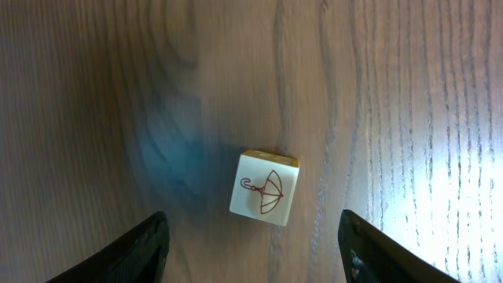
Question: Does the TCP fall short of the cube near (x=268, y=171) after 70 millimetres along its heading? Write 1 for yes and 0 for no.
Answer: 0

